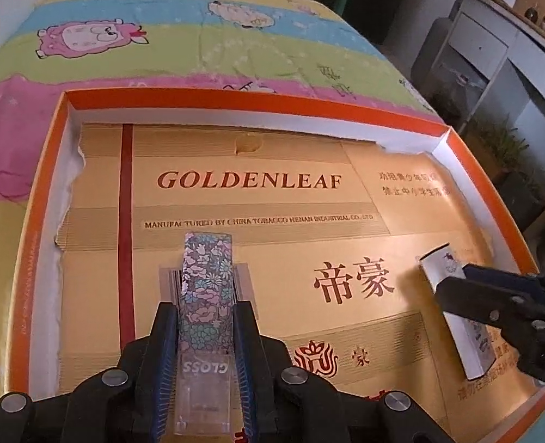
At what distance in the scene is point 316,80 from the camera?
30.7 cm

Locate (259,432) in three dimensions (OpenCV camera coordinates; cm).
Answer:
(-0.1, 4.8, 6.6)

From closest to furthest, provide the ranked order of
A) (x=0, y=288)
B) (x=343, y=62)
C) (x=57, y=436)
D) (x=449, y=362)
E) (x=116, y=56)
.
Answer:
(x=57, y=436)
(x=0, y=288)
(x=449, y=362)
(x=116, y=56)
(x=343, y=62)

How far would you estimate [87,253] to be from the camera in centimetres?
13.5

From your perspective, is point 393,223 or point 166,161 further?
point 393,223

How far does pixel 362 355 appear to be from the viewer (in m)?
0.146

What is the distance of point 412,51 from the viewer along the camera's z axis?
1952 mm

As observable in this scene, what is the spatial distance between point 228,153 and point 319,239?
74mm

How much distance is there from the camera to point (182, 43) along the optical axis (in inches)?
11.30

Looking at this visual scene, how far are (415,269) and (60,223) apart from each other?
0.641ft

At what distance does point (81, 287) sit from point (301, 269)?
10.3cm

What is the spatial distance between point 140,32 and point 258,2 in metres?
0.244

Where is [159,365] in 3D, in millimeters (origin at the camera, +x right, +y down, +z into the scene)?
(-29, 39, 80)

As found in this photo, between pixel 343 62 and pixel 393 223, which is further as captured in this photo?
pixel 343 62

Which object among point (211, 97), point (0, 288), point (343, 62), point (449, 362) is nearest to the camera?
point (0, 288)

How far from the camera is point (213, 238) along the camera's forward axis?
13.5 centimetres

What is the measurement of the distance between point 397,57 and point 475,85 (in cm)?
101.8

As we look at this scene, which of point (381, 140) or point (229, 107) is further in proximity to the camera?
point (381, 140)

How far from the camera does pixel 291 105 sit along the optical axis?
20.9cm

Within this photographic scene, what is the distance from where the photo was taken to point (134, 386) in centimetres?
7.2

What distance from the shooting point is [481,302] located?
0.451 feet

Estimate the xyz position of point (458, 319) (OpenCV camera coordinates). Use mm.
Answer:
(106, 52, 162)
